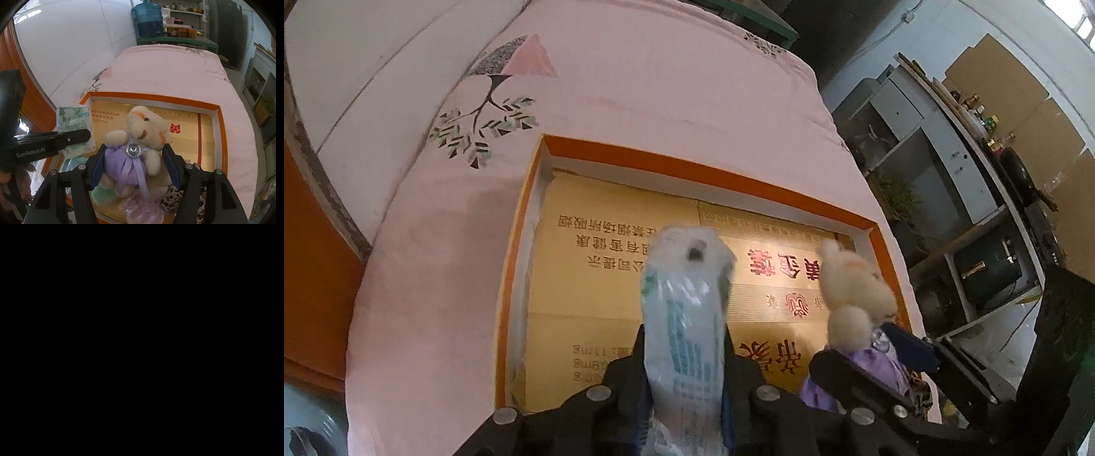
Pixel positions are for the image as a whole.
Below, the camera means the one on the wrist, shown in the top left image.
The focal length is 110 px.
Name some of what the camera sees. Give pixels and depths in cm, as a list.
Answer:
- squashy teddy bear [138,138]: 9.9 cm

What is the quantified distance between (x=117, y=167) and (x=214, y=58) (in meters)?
0.586

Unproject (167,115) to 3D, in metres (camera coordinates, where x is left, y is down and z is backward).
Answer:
(-0.061, -0.004, -0.199)

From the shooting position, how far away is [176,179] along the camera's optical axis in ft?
0.221

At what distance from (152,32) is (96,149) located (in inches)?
43.18

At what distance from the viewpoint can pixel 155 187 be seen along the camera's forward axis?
0.098 meters

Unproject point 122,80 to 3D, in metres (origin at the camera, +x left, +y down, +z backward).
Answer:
(0.041, -0.116, -0.314)

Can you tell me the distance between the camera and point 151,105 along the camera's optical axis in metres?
0.215

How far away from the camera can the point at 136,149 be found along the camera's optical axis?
95mm

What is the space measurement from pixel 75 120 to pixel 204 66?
0.447 metres

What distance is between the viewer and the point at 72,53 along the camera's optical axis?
0.268m

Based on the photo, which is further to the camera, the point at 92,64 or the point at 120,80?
the point at 92,64

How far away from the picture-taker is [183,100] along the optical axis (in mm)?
180

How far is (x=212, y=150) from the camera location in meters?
0.139

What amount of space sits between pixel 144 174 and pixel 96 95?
0.217 metres

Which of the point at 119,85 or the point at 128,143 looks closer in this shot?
the point at 128,143

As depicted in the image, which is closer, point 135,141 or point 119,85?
point 135,141

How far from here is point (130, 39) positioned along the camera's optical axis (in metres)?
0.707
